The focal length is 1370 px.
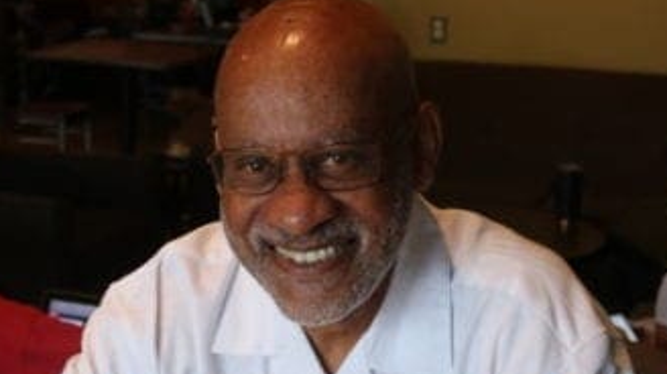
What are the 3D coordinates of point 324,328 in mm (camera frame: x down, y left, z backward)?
(135, 9, -1307)

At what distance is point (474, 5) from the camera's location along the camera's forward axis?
5.60 metres

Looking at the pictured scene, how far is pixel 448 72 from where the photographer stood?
18.3 ft

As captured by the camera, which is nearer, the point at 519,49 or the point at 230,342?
the point at 230,342

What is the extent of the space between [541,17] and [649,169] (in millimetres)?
752

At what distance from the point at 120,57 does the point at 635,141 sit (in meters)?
3.20

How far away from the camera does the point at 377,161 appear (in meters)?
1.22

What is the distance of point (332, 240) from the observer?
1.22 metres

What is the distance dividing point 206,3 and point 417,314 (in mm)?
7811

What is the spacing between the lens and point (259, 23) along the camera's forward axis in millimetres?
1245

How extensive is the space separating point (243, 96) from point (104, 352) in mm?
305

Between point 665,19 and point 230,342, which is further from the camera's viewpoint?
point 665,19

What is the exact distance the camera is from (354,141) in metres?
1.21

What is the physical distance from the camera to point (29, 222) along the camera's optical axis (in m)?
4.14

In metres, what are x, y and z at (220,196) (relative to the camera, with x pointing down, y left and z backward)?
(0.01, 0.10, -1.27)

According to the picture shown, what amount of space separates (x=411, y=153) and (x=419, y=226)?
0.29 feet

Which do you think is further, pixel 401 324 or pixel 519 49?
pixel 519 49

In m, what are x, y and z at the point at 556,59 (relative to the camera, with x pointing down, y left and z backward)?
(-0.51, -0.90, -5.57)

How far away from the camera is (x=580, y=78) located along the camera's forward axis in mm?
5443

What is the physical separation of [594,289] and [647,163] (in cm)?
134

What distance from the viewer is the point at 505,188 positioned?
17.4ft
